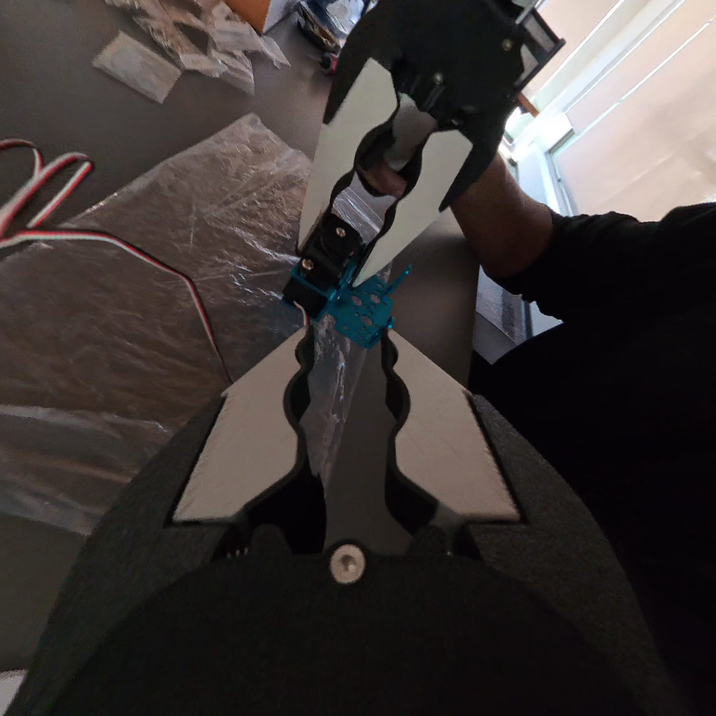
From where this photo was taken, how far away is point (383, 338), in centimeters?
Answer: That's 13.5 cm.
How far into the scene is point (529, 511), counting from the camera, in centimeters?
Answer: 6.4 cm.
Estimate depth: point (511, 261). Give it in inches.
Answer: Maybe 15.4 in.
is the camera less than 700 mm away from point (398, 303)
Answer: yes
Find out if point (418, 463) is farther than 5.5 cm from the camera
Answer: yes
